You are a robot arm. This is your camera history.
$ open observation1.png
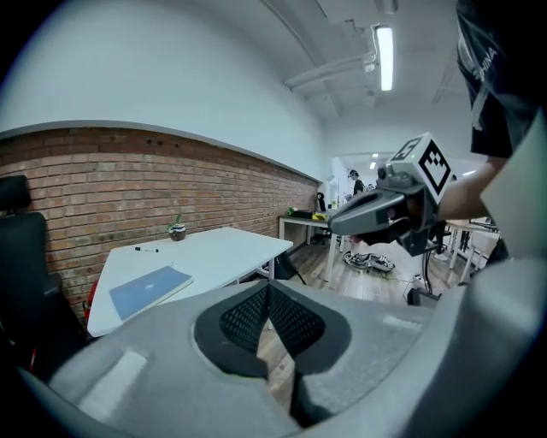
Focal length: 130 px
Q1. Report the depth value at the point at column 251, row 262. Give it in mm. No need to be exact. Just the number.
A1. 464

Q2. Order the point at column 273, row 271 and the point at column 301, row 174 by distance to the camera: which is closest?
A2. point at column 273, row 271

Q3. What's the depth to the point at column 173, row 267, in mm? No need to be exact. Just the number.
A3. 377

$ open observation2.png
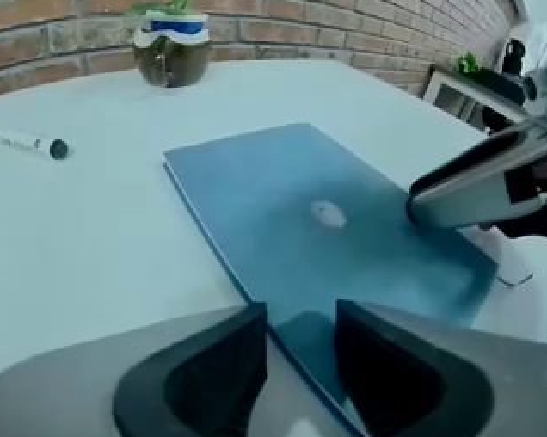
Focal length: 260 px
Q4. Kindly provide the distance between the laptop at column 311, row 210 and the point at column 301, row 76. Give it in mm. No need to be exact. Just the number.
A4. 350

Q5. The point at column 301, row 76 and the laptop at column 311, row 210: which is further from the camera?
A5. point at column 301, row 76

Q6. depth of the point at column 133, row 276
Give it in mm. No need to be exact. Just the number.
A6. 127

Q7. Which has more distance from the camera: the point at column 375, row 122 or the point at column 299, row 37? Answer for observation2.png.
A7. point at column 299, row 37

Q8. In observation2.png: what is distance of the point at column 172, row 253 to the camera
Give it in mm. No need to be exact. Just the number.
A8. 140

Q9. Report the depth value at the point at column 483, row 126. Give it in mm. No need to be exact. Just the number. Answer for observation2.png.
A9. 2098

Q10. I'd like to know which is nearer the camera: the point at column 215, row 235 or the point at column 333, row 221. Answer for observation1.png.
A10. point at column 333, row 221

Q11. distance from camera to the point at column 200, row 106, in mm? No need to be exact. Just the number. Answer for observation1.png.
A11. 699

